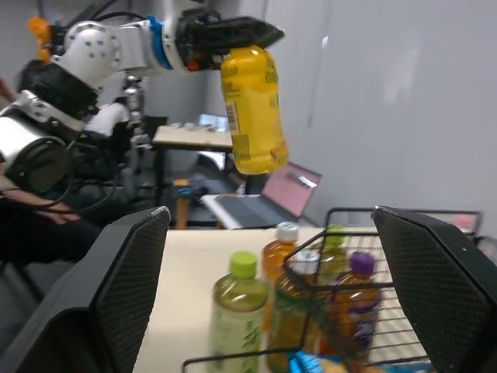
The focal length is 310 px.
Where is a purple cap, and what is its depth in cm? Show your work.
Location: (363, 262)
Edges: (350, 261), (374, 266)
Size in pixels = √((374 − 350)² + (266 − 261)²) = 25 px
Real size ≈ 2.6 cm
Distance from the camera = focal length × real size / size in pixels = 310 × 2.6 / 25 = 32.2 cm
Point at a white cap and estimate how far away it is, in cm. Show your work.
Location: (287, 231)
Edges: (276, 231), (298, 231)
Size in pixels = 298 − 276 = 22 px
Real size ≈ 2.9 cm
Distance from the camera = focal length × real size / size in pixels = 310 × 2.9 / 22 = 40.9 cm
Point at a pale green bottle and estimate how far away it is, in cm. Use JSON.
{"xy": [241, 295], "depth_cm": 31.6}
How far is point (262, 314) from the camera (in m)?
0.326
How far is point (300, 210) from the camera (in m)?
1.159
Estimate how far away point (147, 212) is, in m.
0.089
